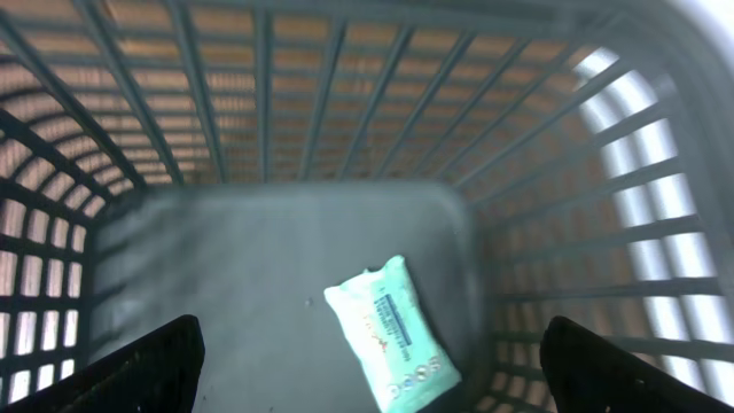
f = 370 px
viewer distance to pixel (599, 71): 24.0 centimetres
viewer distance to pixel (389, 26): 18.9 centimetres
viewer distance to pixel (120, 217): 32.2 centimetres
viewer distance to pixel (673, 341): 22.5 centimetres
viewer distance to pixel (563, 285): 29.8 centimetres
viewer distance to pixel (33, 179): 23.6 centimetres
